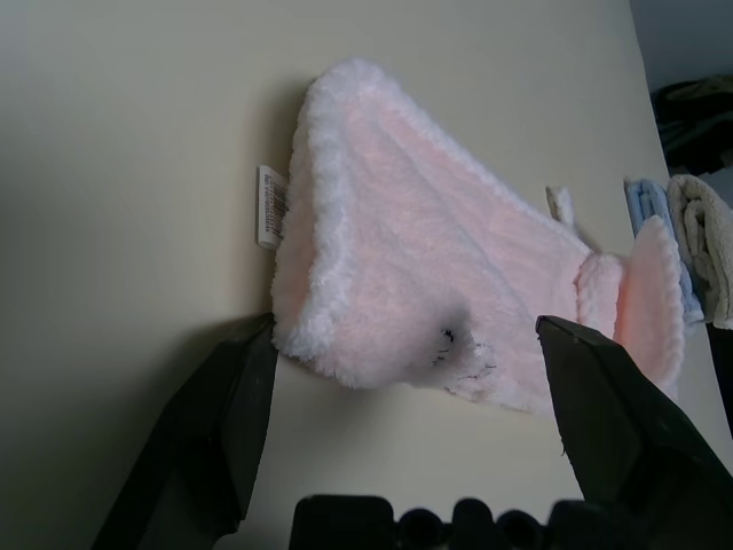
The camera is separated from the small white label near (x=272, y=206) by 0.130 meters.
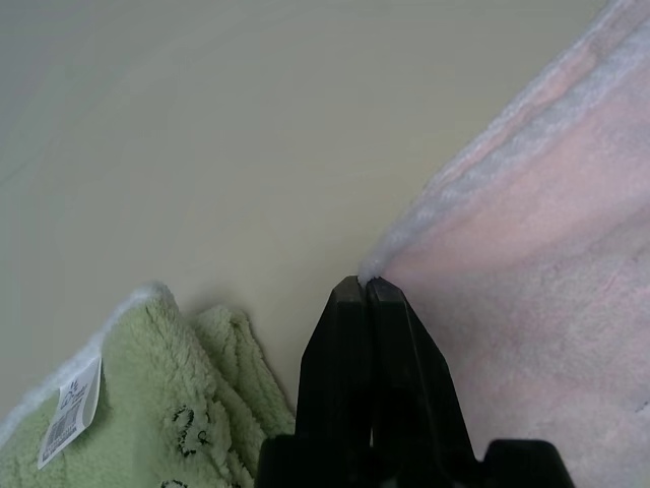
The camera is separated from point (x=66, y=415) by 0.138 meters.
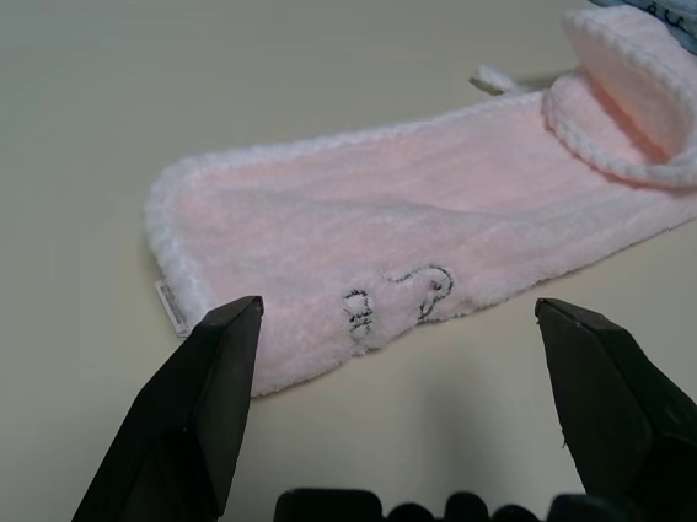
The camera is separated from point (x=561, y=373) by 0.107 meters.
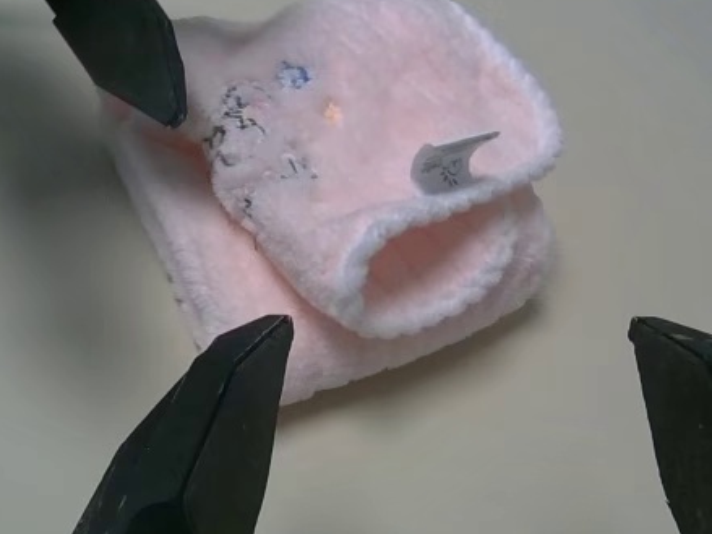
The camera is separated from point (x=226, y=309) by 0.202 meters.
